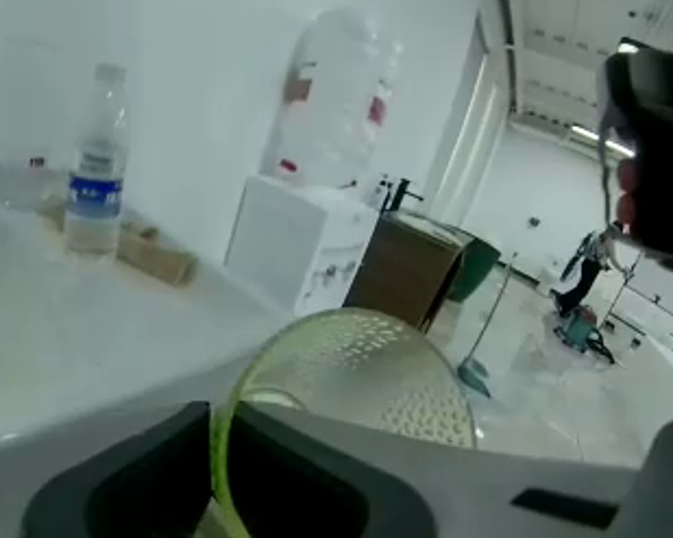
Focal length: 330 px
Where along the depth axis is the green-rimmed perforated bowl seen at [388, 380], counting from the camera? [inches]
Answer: Roughly 6 in from the viewpoint.
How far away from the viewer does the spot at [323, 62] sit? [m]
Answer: The spot at [323, 62] sits about 0.76 m away.
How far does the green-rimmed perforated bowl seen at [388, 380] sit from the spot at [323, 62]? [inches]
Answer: Just about 33 in.
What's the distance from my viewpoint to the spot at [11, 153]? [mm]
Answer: Its depth is about 320 mm.
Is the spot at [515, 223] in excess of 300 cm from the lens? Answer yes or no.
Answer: yes
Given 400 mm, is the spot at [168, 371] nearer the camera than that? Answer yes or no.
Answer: yes
